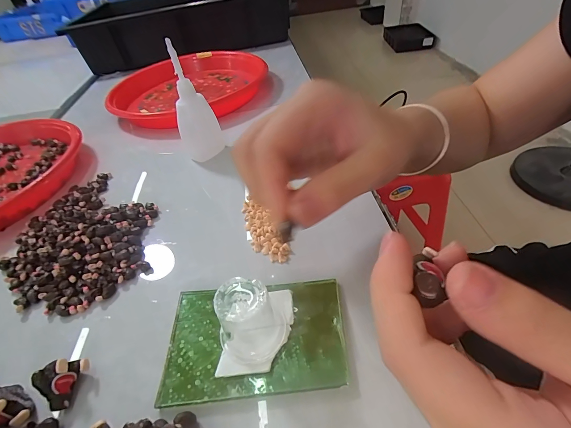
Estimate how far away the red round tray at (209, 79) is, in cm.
47.3
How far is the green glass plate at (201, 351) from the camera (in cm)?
17.9
